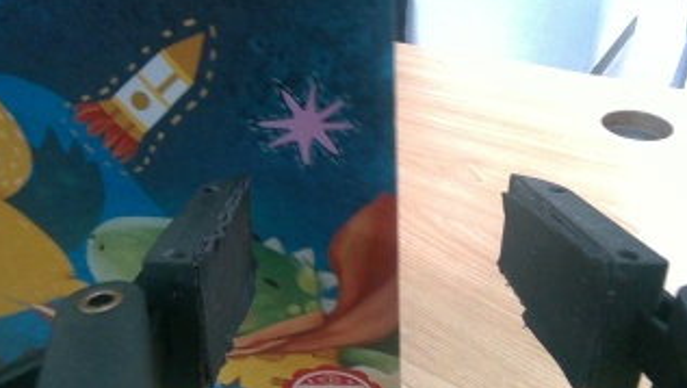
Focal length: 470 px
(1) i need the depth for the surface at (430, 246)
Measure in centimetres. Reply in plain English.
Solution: Close to 28.5 cm.
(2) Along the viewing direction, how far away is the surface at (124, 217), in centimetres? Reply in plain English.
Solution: 14.1 cm from the camera.
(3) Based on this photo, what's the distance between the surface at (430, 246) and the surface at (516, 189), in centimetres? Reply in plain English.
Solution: Around 19.3 cm, point to point.
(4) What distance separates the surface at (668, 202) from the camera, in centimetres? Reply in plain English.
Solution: I'd estimate 30.0 cm.
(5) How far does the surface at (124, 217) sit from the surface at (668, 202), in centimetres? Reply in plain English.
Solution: I'd say 31.6 cm.
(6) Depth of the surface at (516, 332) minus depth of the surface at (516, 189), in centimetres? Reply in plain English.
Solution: 13.6 cm, approximately.
